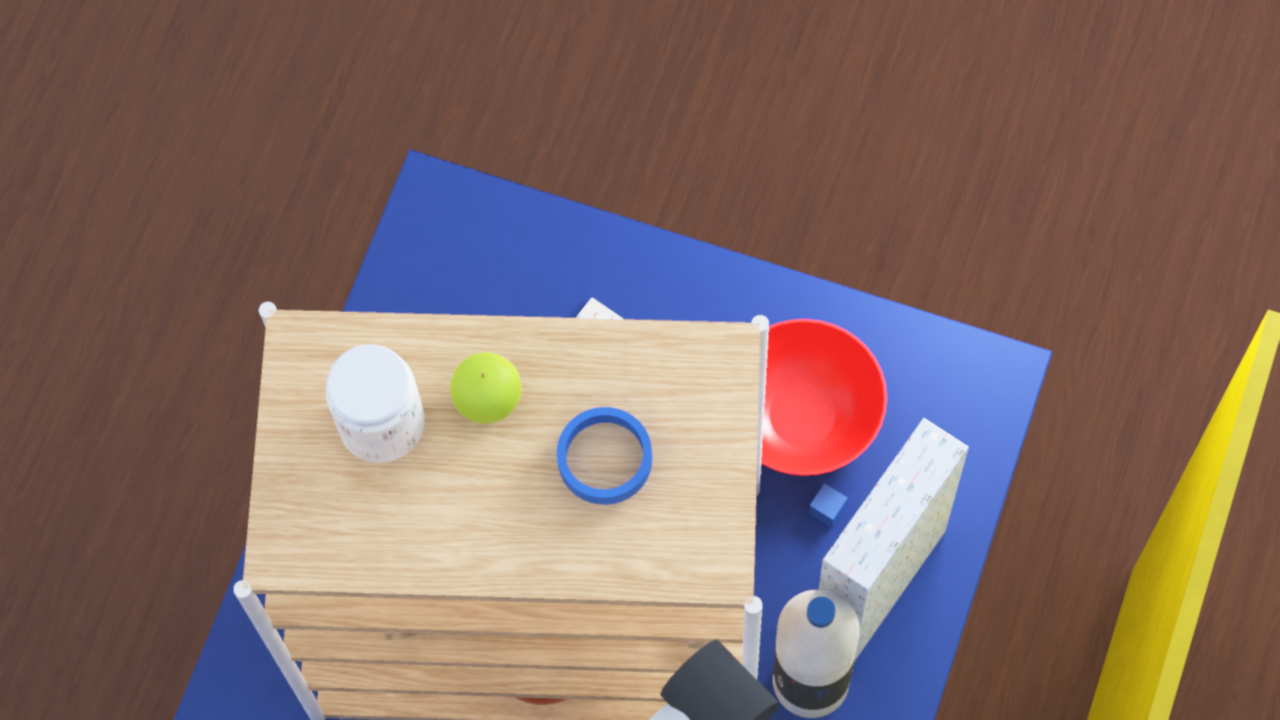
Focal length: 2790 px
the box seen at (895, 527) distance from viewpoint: 2.94m
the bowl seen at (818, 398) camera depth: 3.32m
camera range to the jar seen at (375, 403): 2.62m
